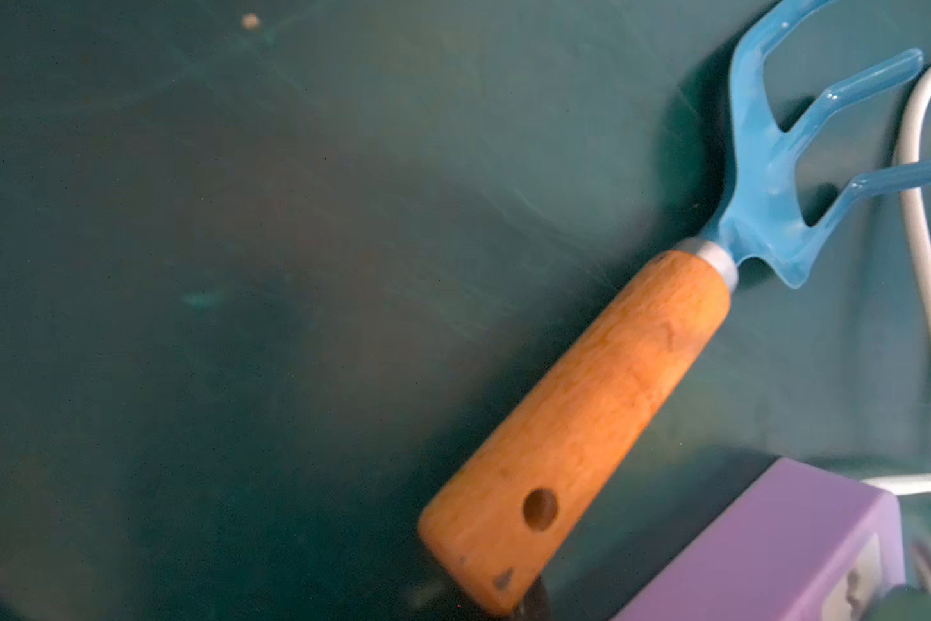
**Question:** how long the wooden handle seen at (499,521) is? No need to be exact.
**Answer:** Estimated 3 inches.

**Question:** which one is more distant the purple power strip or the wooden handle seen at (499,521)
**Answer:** the purple power strip

